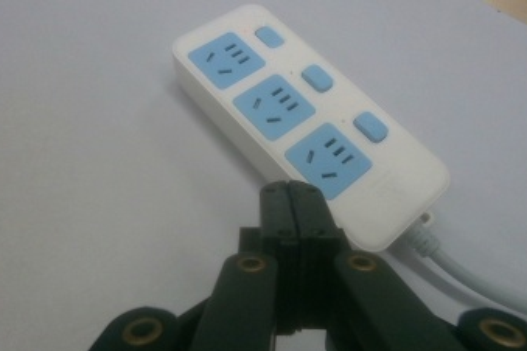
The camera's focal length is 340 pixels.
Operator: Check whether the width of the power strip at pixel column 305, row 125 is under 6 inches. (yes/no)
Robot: Yes.
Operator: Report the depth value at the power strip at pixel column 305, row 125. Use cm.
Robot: 18 centimetres.
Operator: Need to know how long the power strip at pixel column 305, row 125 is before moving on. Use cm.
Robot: 16 centimetres.
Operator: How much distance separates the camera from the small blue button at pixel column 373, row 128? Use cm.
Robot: 18 centimetres.
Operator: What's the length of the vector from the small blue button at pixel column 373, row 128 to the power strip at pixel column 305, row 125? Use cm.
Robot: 4 centimetres.
